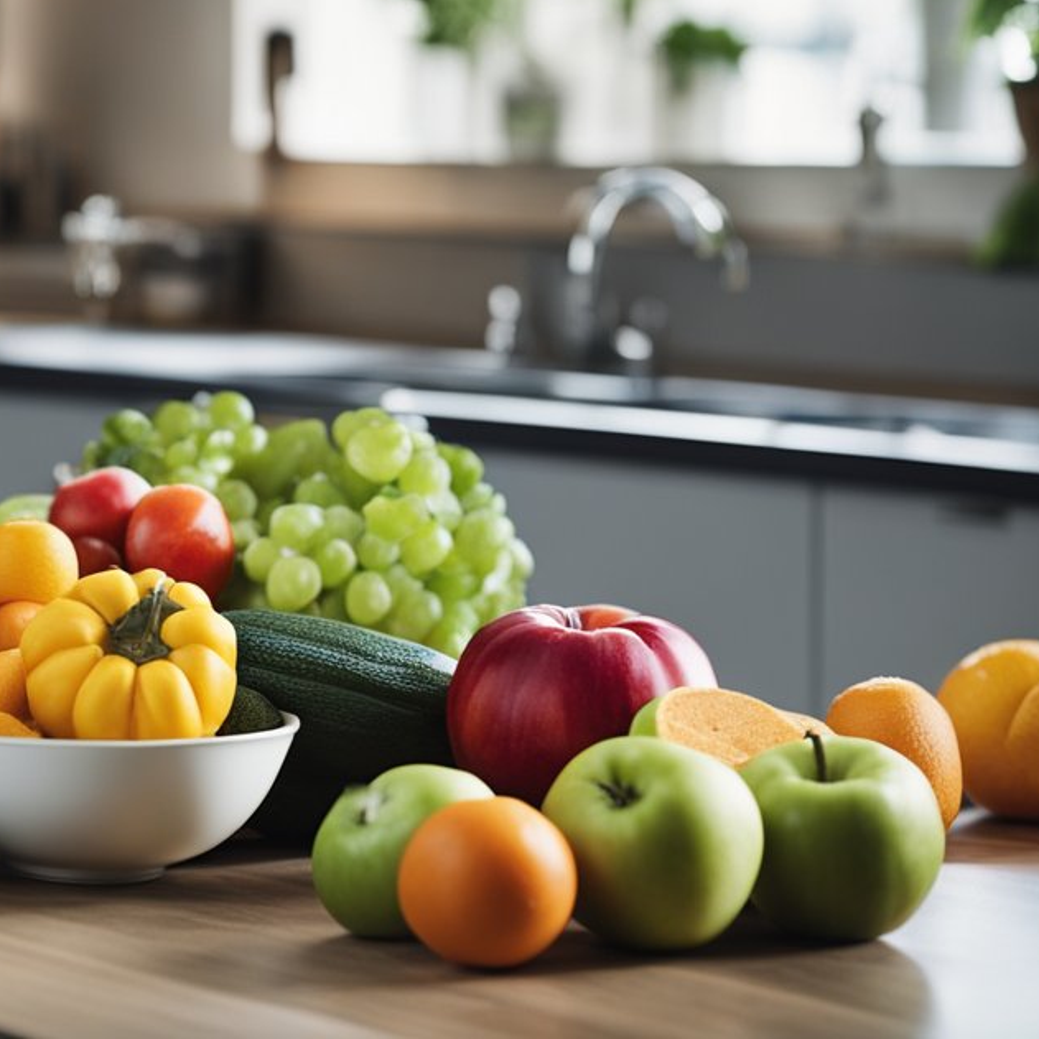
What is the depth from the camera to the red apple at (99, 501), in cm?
164.7
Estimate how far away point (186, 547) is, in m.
1.63
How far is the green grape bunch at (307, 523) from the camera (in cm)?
171.7
